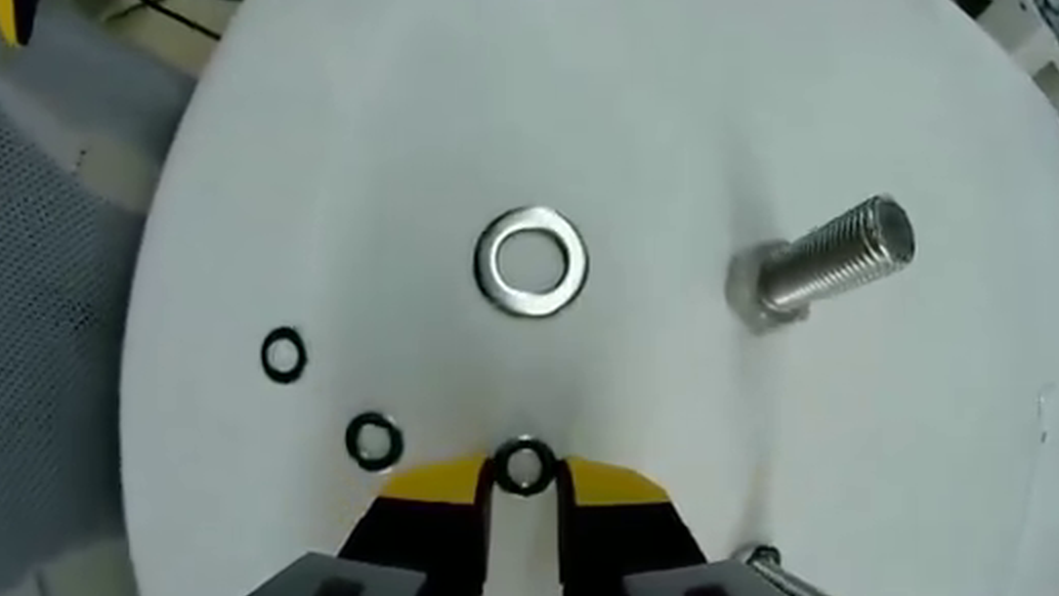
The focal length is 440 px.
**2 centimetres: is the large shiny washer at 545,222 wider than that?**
yes

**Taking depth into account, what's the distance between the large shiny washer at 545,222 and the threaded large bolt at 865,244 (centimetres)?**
9.4 centimetres

